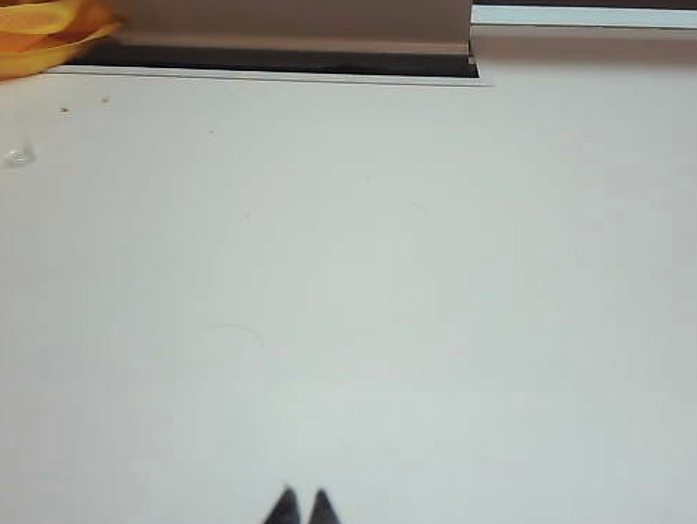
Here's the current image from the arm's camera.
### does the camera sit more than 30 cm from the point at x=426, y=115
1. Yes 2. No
1.

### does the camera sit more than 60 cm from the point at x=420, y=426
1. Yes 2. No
2.

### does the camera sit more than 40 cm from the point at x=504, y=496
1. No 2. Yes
1.

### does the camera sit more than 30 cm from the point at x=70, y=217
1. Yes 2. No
1.

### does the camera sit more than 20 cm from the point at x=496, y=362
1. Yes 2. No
1.

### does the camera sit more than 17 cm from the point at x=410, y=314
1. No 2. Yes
2.

